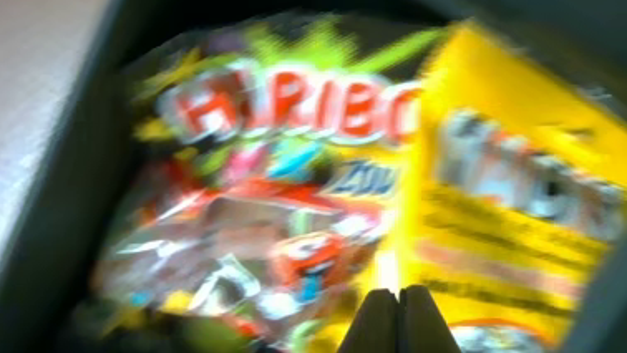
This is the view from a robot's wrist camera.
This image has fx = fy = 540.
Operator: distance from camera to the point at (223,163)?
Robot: 7.2 inches
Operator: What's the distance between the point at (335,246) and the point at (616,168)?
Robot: 4.1 inches
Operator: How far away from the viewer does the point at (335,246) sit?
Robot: 7.5 inches
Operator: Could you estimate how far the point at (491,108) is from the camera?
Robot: 6.2 inches
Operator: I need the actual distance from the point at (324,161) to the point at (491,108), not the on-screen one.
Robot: 2.3 inches
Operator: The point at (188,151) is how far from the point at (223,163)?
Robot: 0.5 inches
